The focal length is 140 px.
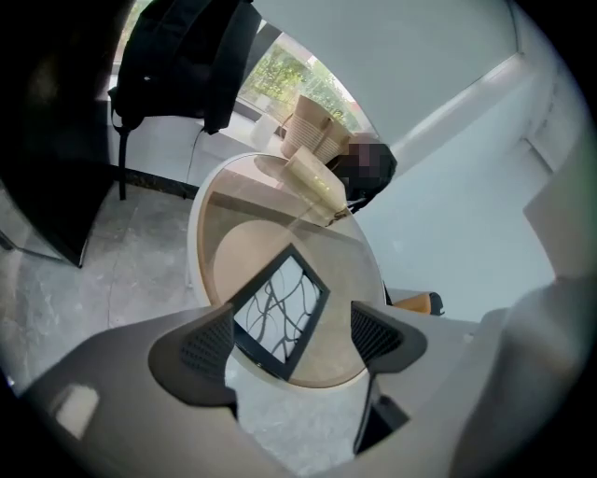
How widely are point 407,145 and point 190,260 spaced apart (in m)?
1.15

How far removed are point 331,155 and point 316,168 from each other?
0.934 ft

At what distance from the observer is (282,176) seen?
39.3 cm

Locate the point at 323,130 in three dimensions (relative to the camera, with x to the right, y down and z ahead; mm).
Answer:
(105, -427, 473)

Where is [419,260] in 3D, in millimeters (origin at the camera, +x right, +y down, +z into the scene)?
(1439, 260, 1339)

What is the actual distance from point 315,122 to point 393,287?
190.2 cm

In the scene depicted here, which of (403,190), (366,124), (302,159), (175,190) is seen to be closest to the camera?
(302,159)

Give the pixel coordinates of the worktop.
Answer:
[350,267]

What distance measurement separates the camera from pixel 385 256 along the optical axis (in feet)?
5.48

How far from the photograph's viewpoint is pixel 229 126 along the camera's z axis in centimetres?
41.8

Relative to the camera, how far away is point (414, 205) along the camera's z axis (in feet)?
3.54

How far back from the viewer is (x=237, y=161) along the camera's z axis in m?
0.26

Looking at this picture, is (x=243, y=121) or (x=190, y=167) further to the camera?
(x=243, y=121)

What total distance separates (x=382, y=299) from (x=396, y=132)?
0.94 metres

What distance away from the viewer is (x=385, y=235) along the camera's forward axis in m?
1.56

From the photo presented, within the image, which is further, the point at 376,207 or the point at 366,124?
the point at 376,207

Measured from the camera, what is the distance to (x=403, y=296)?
4.611ft

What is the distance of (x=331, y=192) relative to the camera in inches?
16.14
